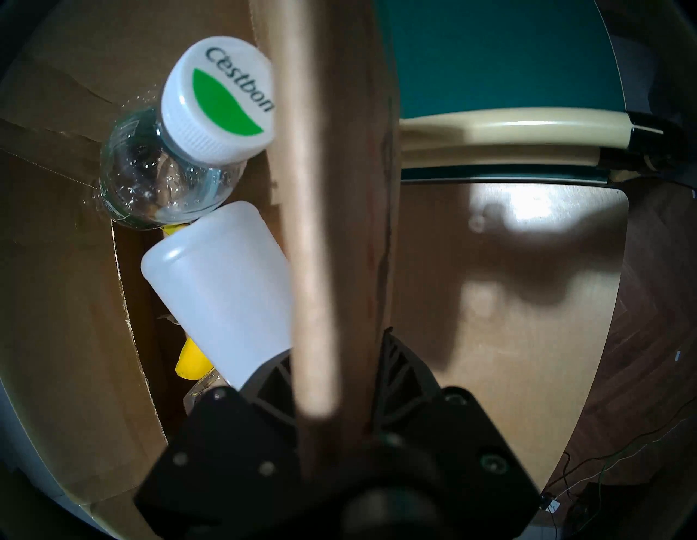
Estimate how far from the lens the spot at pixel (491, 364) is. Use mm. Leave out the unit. 442
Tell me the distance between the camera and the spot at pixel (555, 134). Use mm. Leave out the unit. 206
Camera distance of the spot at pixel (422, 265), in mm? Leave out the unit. 467
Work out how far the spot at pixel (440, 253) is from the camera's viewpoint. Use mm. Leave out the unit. 449
